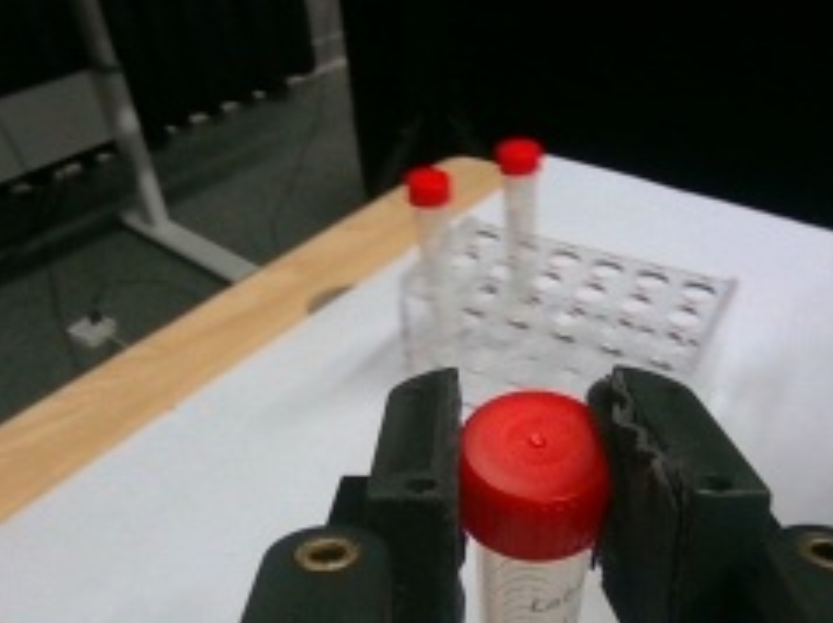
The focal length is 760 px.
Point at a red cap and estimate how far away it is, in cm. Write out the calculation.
Position in the image: (537, 477)
Endpoints: (535, 393), (535, 558)
Span in pixels = 558 - 393 = 165 px
Real span: about 1.9 cm
Distance = focal length * real span / span in pixels = 760 * 1.9 / 165 = 8.8 cm
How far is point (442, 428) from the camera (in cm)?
8.4
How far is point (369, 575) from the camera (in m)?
0.066
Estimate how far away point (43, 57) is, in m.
1.696
